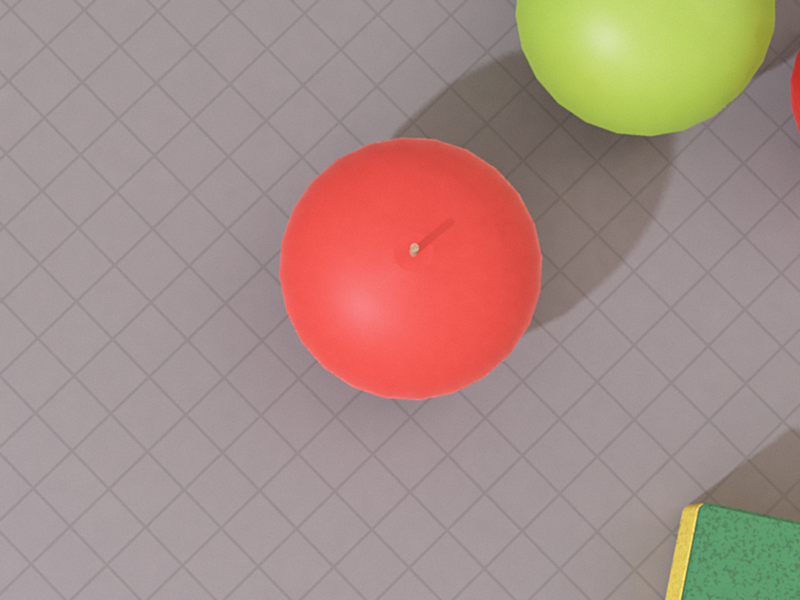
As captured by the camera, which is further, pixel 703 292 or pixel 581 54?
pixel 703 292

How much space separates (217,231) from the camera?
0.700 m

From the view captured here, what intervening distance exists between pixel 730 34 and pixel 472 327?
12.1 centimetres

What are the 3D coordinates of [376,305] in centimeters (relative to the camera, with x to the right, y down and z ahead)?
(-0.7, 0.2, 62.4)

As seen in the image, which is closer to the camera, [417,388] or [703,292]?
[417,388]

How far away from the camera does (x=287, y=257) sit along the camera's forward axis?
2.118ft

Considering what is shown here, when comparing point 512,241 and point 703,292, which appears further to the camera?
point 703,292

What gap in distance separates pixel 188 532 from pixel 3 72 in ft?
0.549

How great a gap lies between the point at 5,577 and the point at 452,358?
0.171 meters

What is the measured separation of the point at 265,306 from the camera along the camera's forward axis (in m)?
0.697

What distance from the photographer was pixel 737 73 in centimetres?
65.1

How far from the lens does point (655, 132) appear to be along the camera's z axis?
26.24 inches

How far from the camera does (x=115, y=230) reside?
2.294 ft

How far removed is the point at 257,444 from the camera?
0.692m

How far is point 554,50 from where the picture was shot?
650 mm

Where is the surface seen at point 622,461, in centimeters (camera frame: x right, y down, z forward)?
(7.4, 5.4, 69.4)

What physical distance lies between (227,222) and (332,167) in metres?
0.065

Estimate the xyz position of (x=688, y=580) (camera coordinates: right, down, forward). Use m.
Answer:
(0.090, 0.088, 0.652)

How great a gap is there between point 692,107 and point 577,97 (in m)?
0.036

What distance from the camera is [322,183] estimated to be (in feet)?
2.113

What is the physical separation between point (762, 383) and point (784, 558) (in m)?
0.069
